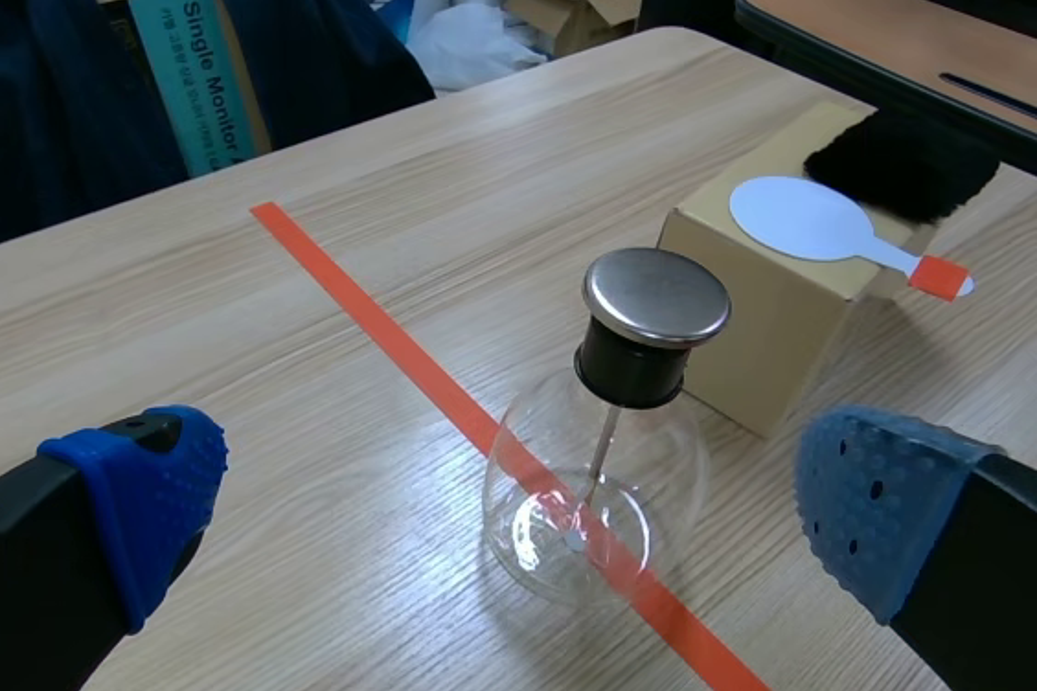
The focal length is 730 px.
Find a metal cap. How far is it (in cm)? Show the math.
Location: (655, 296)
Endpoints: (587, 275), (725, 321)
Apparent size = √((725 - 587)² + (321 - 275)²) = 145 px
True size ≈ 4.7 cm
Depth = focal length × true size / apparent size = 730 × 4.7 / 145 = 23.7 cm
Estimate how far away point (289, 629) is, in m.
0.32
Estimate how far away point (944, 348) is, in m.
0.45
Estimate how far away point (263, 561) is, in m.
0.34
